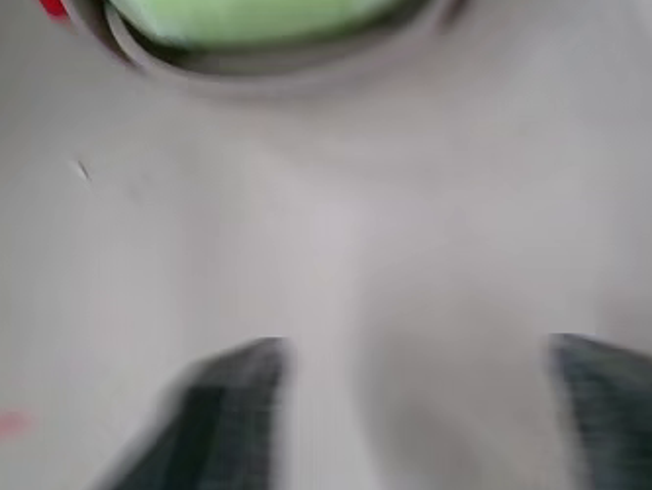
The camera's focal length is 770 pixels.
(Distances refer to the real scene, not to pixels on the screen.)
What distance is there between the point at (x=470, y=245) and the point at (x=310, y=261)?
Answer: 27 mm
Estimate depth: the point at (x=235, y=293).
Answer: 124 mm
How far is it from the point at (x=419, y=294) over to the point at (x=324, y=71)?
Answer: 44 mm
Of the point at (x=226, y=477) and the point at (x=470, y=245), which one is farther from the camera?
Answer: the point at (x=470, y=245)
From the camera, how far is the point at (x=451, y=428)?
Answer: 112 mm
